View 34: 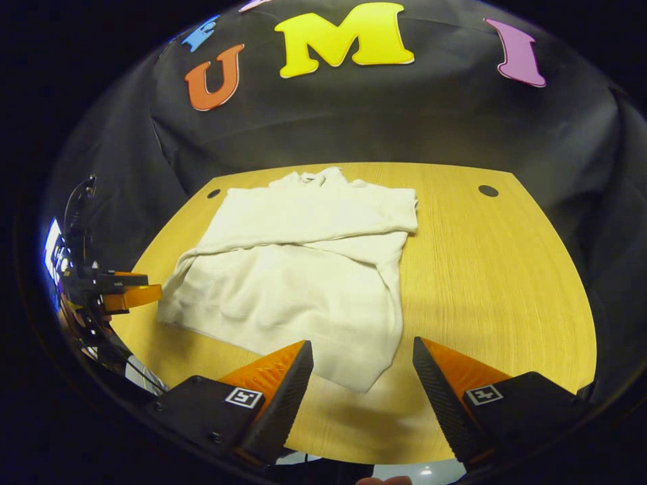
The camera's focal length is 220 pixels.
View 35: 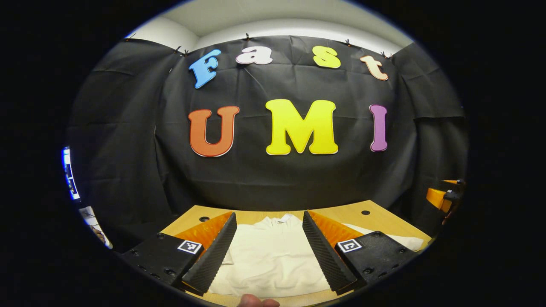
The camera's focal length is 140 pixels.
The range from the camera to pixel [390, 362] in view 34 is 20.3 centimetres.
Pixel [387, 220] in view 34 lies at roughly 37.5 centimetres from the camera.
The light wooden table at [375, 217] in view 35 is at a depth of 46.7 centimetres.
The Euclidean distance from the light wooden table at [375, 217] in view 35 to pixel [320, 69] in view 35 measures 93.5 centimetres.
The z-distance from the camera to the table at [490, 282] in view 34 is 24.2 centimetres.
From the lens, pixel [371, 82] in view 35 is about 53.1 centimetres away.
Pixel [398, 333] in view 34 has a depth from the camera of 22.5 centimetres.
